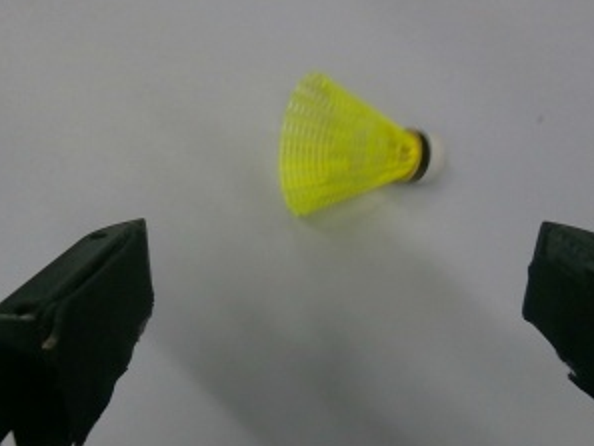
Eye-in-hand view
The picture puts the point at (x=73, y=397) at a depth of 6.3cm.
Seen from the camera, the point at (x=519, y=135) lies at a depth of 25.0cm.
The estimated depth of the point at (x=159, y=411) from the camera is 17.9cm.
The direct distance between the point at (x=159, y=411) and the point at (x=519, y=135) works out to 23.6cm.
